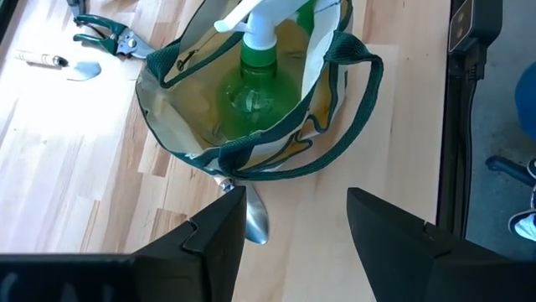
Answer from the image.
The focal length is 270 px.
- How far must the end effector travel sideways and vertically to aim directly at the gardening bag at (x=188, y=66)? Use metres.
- 0.080 meters left and 0.046 meters up.
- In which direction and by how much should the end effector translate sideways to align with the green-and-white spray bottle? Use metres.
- Roughly 0.022 meters left for the green-and-white spray bottle.
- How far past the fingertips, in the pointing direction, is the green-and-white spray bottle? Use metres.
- 0.160 meters.
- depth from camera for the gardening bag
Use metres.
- About 0.230 meters from the camera.
